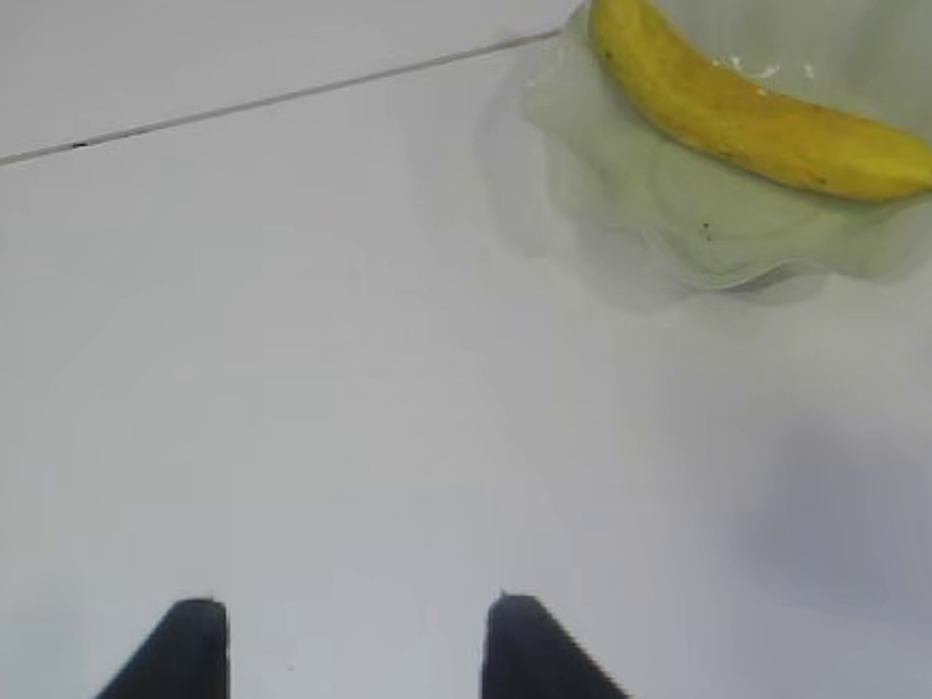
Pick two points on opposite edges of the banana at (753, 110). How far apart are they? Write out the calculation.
Real size ≈ 17.3 cm
Edges: (593, 4), (887, 199)
Size in the image = √((887 − 593)² + (199 − 4)²) = 353 px
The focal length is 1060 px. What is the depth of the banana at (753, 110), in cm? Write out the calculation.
Distance from the camera = focal length × real size ÷ size in the image = 1060 × 17.3 ÷ 353 = 51.9 cm
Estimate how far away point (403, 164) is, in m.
0.61
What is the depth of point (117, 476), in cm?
55.3
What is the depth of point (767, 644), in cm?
44.3
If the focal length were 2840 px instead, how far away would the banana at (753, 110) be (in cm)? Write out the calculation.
Distance from the camera = focal length × real size ÷ size in the image = 2840 × 17.3 ÷ 353 = 139.2 cm
